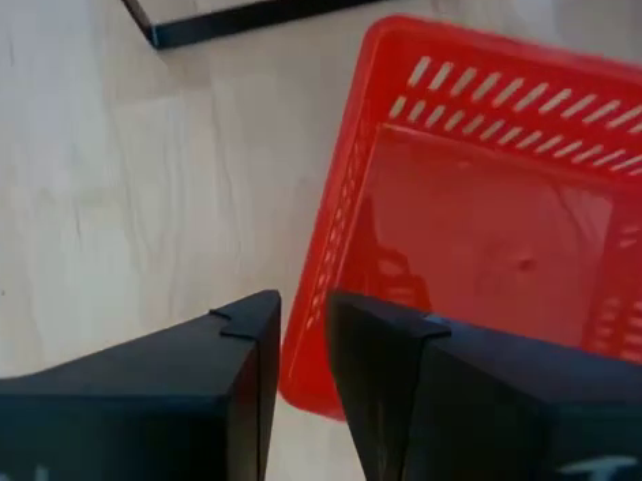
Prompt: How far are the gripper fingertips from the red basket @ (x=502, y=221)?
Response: 11.3 cm in a straight line.

